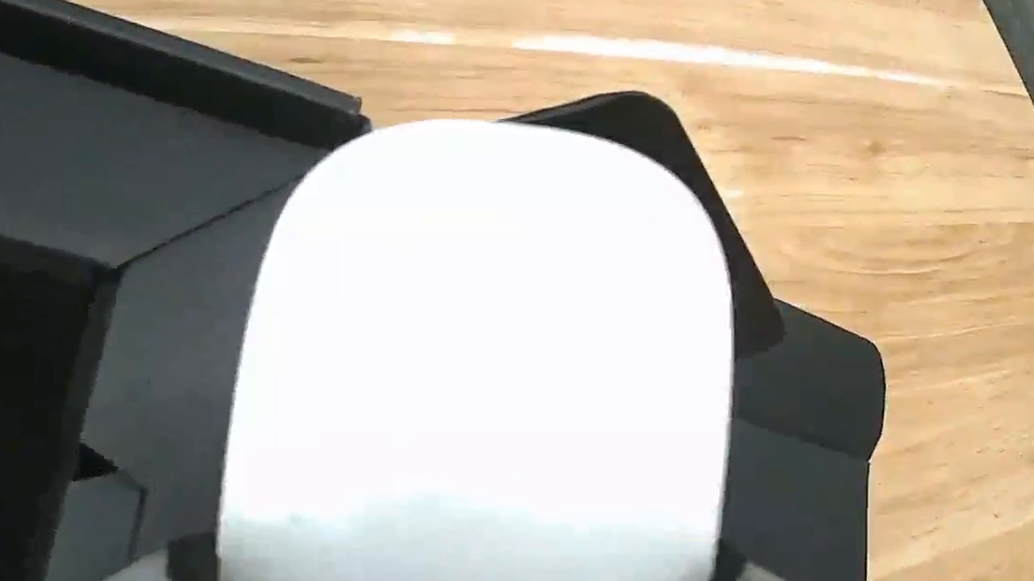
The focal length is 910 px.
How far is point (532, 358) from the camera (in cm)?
10.1
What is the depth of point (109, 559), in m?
0.178
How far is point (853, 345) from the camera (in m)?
0.415
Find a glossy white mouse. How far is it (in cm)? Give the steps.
Position in the image: (469, 504)
Edge pixels: (221, 494), (712, 570)
Span in the image = √((712 − 221)² + (570 − 494)²) = 497 px
True span ≈ 5.6 cm
Distance = focal length × true span / span in the image = 910 × 5.6 / 497 = 10.3 cm
